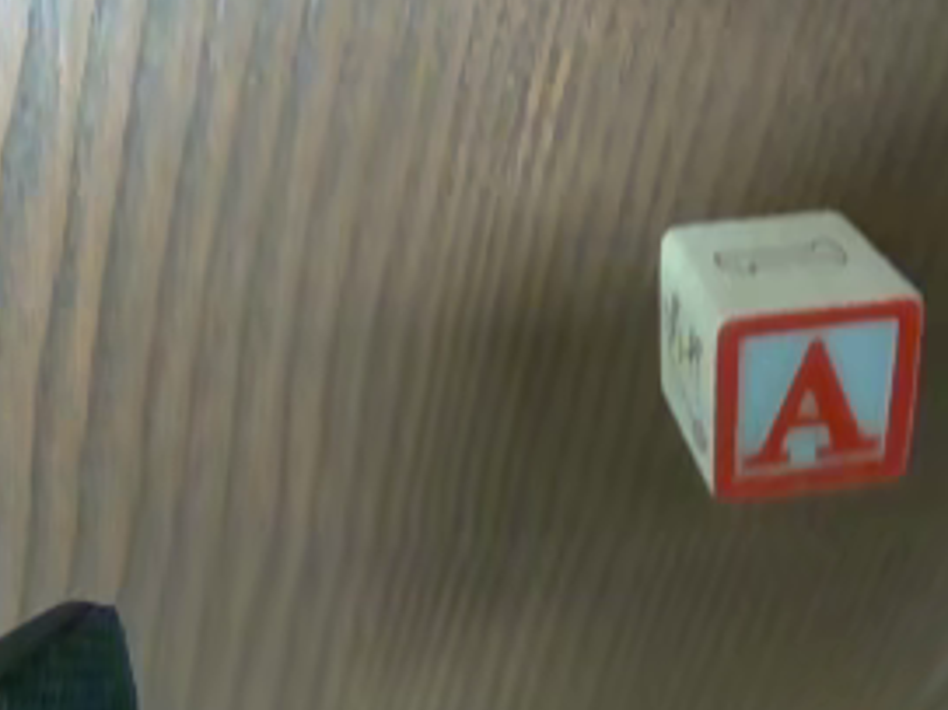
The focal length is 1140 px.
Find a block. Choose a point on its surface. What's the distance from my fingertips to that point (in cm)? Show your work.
Where the fingertips would meet: pixel (559, 670), depth ≈ 9.5 cm
Block: pixel (792, 313), depth ≈ 15.2 cm
Forward = object depth − fingertip depth = 15.2 − 9.5 = 5.7 cm
Right of the fingertips ≈ 3.0 cm
Down from the fingertips ≈ -2.8 cm
Total distance = √(forward² + right² + down²) = √(5.7² + 3.0² + (-2.8)²) = 7.0 cm
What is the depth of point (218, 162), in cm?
16.0
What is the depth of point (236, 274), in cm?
16.7
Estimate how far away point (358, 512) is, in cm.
18.9
